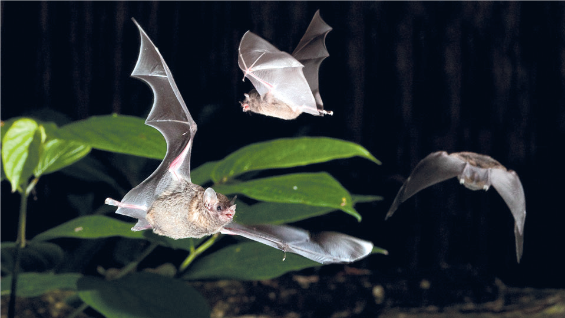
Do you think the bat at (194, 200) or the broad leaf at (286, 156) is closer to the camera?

bat

